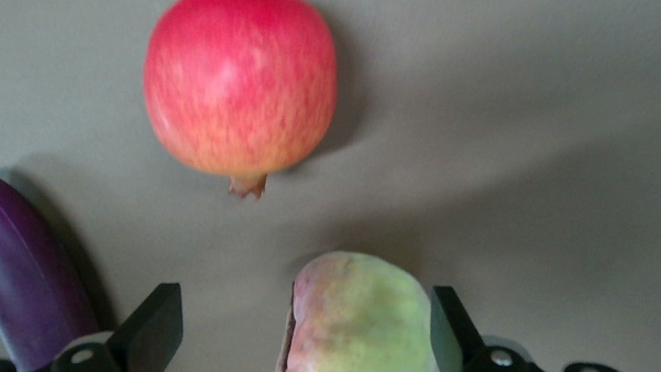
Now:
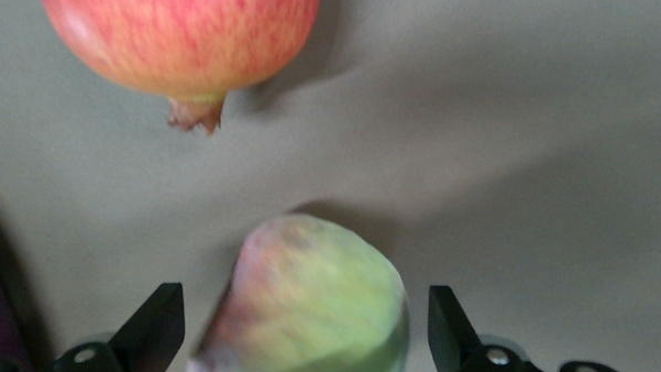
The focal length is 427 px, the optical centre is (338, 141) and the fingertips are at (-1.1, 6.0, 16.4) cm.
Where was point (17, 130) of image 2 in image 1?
[107, 187]
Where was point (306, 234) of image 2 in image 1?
[342, 267]
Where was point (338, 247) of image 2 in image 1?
[368, 271]
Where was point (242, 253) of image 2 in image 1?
[297, 290]
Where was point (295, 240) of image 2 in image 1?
[335, 273]
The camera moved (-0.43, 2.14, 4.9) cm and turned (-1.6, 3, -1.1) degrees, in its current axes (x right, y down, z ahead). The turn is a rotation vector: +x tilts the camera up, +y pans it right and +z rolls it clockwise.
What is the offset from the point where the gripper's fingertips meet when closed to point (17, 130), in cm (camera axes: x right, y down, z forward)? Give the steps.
In image 1: (107, 187)
Lens distortion: small
With the camera's turn undone = (107, 187) rotated by (1.6, -3, 1.1) degrees = (77, 171)
Shift in x = 77 − 17 = 60 px
Pixels from centre = 77 − 338 = -261 px
Depth = (focal length × move right − pixels from centre × move ahead) ÷ shift = (427 × (-0.43) − (-261) × 4.9) ÷ 60 = (-183.61 − (-1278.9)) ÷ 60 = 1095.29 ÷ 60 = 18.3 cm
Right of the camera = (x − centre x) × depth ÷ focal length = (17 − 338) × 18.3 ÷ 427 = -13.8 cm
Down from the camera = (y − centre y) × depth ÷ focal length = (130 − 141) × 18.3 ÷ 427 = -0.5 cm
From the fingertips = (right, down, depth) − fingertips = (-13.8, -0.5, 18.3) − (-1.1, 6.0, 16.4) = (-12.7, -6.5, 1.9) cm
Between the fingers? no
